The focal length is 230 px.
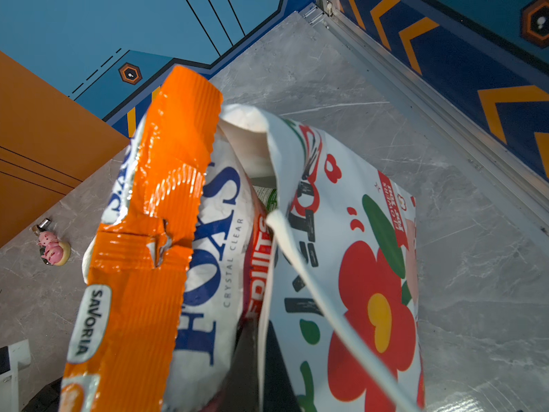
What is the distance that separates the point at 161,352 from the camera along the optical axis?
7.2 cm

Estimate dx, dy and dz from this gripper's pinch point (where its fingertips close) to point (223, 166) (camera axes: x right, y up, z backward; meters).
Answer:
(-0.014, 0.064, -0.002)

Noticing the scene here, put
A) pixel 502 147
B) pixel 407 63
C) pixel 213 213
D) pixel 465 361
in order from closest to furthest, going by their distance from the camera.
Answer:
pixel 213 213
pixel 465 361
pixel 502 147
pixel 407 63

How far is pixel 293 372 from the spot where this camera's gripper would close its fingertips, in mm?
25

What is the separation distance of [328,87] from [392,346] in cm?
39.3

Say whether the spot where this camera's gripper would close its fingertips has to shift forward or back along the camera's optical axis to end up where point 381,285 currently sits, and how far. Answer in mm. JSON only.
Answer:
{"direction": "forward", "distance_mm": 73}

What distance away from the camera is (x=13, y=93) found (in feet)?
1.391

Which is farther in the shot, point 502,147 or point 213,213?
point 502,147

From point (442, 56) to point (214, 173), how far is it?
431 millimetres

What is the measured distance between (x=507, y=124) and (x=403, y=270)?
0.948 ft

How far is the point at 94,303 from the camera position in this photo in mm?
65

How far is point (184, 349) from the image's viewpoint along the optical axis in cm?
7.7

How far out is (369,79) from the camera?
406 millimetres

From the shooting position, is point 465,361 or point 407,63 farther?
point 407,63

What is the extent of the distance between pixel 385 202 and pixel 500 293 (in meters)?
0.182

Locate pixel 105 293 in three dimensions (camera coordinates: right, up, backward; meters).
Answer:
(-0.051, -0.025, -0.067)

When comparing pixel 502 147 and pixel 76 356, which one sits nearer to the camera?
pixel 76 356

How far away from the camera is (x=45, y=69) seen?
1.369 feet

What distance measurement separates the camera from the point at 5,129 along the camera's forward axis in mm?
463

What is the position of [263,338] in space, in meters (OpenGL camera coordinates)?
(-0.004, -0.042, -0.081)

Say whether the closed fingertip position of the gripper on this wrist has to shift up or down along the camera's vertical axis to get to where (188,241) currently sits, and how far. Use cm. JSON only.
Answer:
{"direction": "up", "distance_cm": 3.6}

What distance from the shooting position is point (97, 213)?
1.808ft

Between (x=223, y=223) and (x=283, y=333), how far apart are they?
2.04 inches

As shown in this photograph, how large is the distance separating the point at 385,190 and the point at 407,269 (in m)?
0.063

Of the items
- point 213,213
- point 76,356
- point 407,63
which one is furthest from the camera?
point 407,63

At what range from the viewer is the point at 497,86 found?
31.1 cm

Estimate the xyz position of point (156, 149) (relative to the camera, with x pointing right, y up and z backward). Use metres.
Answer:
(-0.042, 0.019, -0.079)
